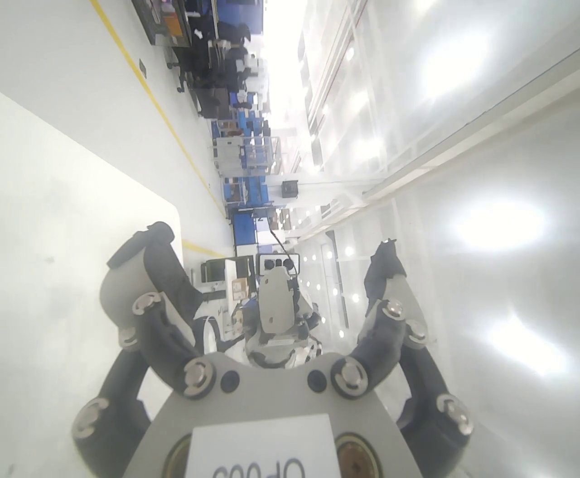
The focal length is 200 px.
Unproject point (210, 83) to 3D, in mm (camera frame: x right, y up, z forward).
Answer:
(-1201, 2689, 3518)

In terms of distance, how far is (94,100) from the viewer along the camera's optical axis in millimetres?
1322

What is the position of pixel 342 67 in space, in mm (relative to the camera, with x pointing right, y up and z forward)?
(1632, 4383, 5215)

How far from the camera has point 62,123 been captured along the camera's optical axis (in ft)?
3.54

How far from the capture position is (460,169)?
3545mm

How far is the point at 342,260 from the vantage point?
6482 mm

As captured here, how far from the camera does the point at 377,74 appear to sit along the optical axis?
14.524 feet

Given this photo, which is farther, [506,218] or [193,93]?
[193,93]

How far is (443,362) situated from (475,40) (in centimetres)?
532.8

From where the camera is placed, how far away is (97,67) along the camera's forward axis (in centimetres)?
137.5

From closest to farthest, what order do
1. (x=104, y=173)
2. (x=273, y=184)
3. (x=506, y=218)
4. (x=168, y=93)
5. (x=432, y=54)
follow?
(x=104, y=173) → (x=168, y=93) → (x=506, y=218) → (x=432, y=54) → (x=273, y=184)

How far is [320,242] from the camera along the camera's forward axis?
722.6 centimetres

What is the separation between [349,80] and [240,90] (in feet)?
9.95

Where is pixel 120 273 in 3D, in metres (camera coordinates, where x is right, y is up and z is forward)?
(-0.068, -0.015, 0.087)

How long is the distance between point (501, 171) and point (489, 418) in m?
3.93

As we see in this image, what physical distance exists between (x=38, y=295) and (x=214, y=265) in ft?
10.00

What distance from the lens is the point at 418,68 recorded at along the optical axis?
11.974ft

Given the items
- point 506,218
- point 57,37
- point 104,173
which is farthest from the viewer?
point 506,218

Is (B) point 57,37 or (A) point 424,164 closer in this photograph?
(B) point 57,37

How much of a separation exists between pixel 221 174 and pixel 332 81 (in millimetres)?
3971

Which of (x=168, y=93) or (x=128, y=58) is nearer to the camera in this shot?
(x=128, y=58)

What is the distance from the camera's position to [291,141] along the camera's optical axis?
6283 millimetres

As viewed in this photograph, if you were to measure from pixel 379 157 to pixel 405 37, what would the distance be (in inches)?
82.35
